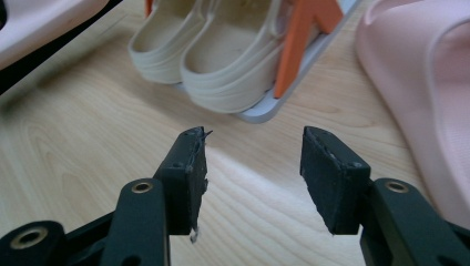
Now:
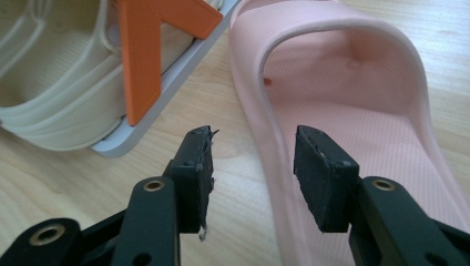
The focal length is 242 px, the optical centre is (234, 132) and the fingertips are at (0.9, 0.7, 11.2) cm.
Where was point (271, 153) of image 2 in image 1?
[420, 123]
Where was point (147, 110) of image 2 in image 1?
[288, 87]
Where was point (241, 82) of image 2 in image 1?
[382, 68]
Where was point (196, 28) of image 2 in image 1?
[328, 24]
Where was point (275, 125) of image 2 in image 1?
[436, 100]
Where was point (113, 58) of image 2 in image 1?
[273, 43]
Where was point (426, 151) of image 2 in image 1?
out of view
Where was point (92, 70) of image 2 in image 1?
[260, 50]
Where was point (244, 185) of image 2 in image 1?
[382, 148]
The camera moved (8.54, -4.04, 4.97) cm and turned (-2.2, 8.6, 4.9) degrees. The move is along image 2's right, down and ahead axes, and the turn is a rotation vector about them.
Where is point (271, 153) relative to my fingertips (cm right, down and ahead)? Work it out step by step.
Same point in image 1: (420, 123)
Lens distortion: small
With the camera's turn undone = (420, 123) rotated by (2.2, -8.6, -4.9) degrees = (367, 102)
Parallax in x = 367 - 271 = 96 px
Pixels from centre = 367 - 234 = 133 px
Depth = (focal length · move right - pixels from centre · move ahead) / parallax = (242 · 8.54 - 133 · 4.97) / 96 = (2066.68 - 661.01) / 96 = 1405.67 / 96 = 14.6 cm
Right of the camera = (x - centre x) · depth / focal length = (271 - 234) · 14.6 / 242 = 2.2 cm
Down from the camera = (y - centre y) · depth / focal length = (153 - 132) · 14.6 / 242 = 1.3 cm
From the fingertips = (right, down, depth) - fingertips = (2.2, 1.3, 14.6) - (0.9, 0.7, 11.2) = (1.3, 0.6, 3.4) cm
Between the fingers? no
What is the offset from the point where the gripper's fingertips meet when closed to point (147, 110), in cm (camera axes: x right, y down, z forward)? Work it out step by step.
Same point in image 1: (288, 87)
Lens distortion: small
With the camera's turn undone = (288, 87) rotated by (2.2, -8.6, -4.9) degrees = (247, 75)
Parallax in x = 247 - 147 = 100 px
Pixels from centre = 247 - 234 = 13 px
Depth = (focal length · move right - pixels from centre · move ahead) / parallax = (242 · 8.54 - 13 · 4.97) / 100 = (2066.68 - 64.61) / 100 = 2002.07 / 100 = 20.0 cm
Right of the camera = (x - centre x) · depth / focal length = (147 - 234) · 20.0 / 242 = -7.2 cm
Down from the camera = (y - centre y) · depth / focal length = (110 - 132) · 20.0 / 242 = -1.8 cm
From the fingertips = (right, down, depth) - fingertips = (-7.2, -1.8, 20.0) - (0.9, 0.7, 11.2) = (-8.1, -2.5, 8.8) cm
Between the fingers? no
